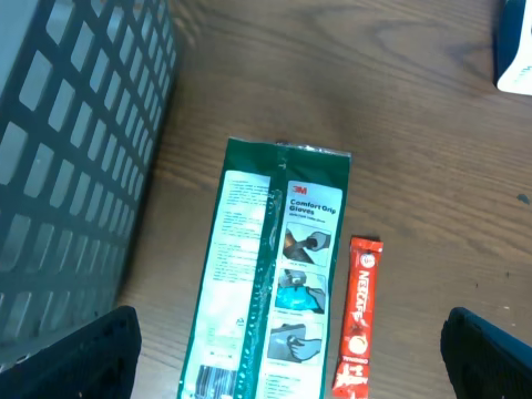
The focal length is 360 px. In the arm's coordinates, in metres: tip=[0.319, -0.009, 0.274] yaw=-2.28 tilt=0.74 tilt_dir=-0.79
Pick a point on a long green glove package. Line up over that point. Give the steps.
Long green glove package: at (257, 347)
Spot straight below the gripper: (265, 308)
Error right in the picture ≈ -0.006 m
Error up in the picture ≈ -0.036 m
Picture right, in the arm's axes = (cos(yaw), sin(yaw)) = (cos(-2.28), sin(-2.28)) = (-0.651, -0.759)
Picture up, in the arm's axes = (-sin(yaw), cos(yaw)) = (0.759, -0.651)
Move = error right × picture right + error up × picture up = -0.006 × (-0.651, -0.759) + (-0.036) × (0.759, -0.651) = (-0.023, 0.028) m
Target = tip + move = (0.319, -0.009) + (-0.023, 0.028) = (0.296, 0.019) m
Length of the move = √((-0.023)² + 0.028²) = 0.036 m
Already lined up (within 0.02 m)? 0.036 ≥ 0.02, so no
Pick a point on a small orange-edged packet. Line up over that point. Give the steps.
Small orange-edged packet: at (358, 305)
Spot straight below the gripper: (265, 308)
Error right in the picture ≈ 0.093 m
Error up in the picture ≈ 0.004 m
Picture right, in the arm's axes = (cos(yaw), sin(yaw)) = (cos(-2.28), sin(-2.28)) = (-0.651, -0.759)
Picture up, in the arm's axes = (-sin(yaw), cos(yaw)) = (0.759, -0.651)
Move = error right × picture right + error up × picture up = 0.093 × (-0.651, -0.759) + 0.004 × (0.759, -0.651) = (-0.058, -0.073) m
Target = tip + move = (0.319, -0.009) + (-0.058, -0.073) = (0.261, -0.082) m
Length of the move = √((-0.058)² + (-0.073)²) = 0.093 m
Already lined up (within 0.02 m)? 0.093 ≥ 0.02, so no
